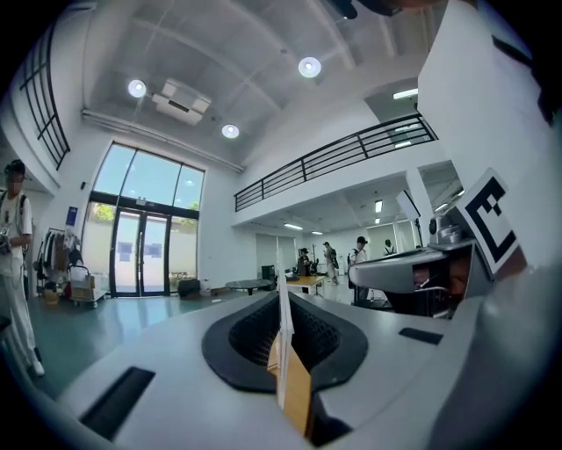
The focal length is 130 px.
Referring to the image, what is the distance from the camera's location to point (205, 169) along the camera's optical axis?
4139mm

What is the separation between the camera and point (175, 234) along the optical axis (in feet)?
10.871

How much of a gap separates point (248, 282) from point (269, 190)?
105.50 inches

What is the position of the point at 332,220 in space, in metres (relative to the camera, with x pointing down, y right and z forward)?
(-0.398, 2.092, 5.038)

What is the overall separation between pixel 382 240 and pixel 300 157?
526.1cm

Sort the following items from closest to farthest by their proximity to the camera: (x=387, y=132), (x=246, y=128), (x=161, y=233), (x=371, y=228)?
(x=387, y=132) < (x=161, y=233) < (x=246, y=128) < (x=371, y=228)

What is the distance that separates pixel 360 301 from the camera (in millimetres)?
2148

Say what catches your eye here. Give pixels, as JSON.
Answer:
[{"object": "card", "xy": [284, 308]}]

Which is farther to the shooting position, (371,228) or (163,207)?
(371,228)

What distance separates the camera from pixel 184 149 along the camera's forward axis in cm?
348.3

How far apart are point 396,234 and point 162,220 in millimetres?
8851

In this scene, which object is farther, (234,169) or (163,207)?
(234,169)

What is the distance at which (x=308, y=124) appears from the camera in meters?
3.089

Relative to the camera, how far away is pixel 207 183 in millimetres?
4111

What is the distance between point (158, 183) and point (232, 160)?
2771 mm

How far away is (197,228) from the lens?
386.6 centimetres

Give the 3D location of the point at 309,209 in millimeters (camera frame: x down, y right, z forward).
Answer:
(-632, 921, 3985)

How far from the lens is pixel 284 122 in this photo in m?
3.571
